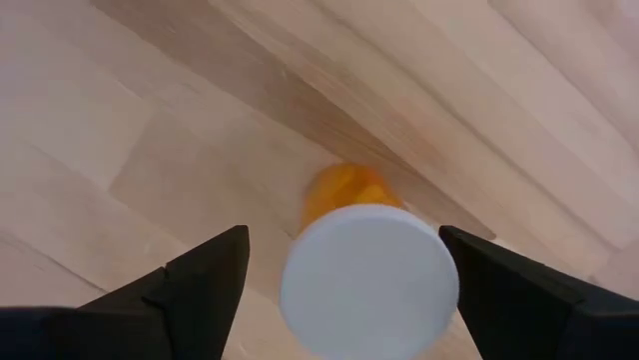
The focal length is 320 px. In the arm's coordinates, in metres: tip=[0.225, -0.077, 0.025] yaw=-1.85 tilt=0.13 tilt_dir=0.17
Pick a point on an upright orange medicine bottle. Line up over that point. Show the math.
Upright orange medicine bottle: at (364, 265)
Where the gripper would land: (348, 236)
Error right in the image ≈ 0.002 m
Error up in the image ≈ 0.006 m (measured in the arm's xy plane; from this camera angle, the point appears below the landing spot)
Image right, in the arm's axes = (cos(yaw), sin(yaw)) = (cos(-1.85), sin(-1.85)) = (-0.276, -0.961)
Image up, in the arm's axes = (-sin(yaw), cos(yaw)) = (0.961, -0.276)
Move = error right · image right + error up · image up = 0.002 · (-0.276, -0.961) + 0.006 · (0.961, -0.276) = (0.005, -0.004) m
Target = tip + move = (0.225, -0.077) + (0.005, -0.004) = (0.230, -0.081) m
Length of the move = √(0.005² + (-0.004)²) = 0.006 m
Lined up to begin with (within 0.02 m)? 0.006 < 0.02, so yes
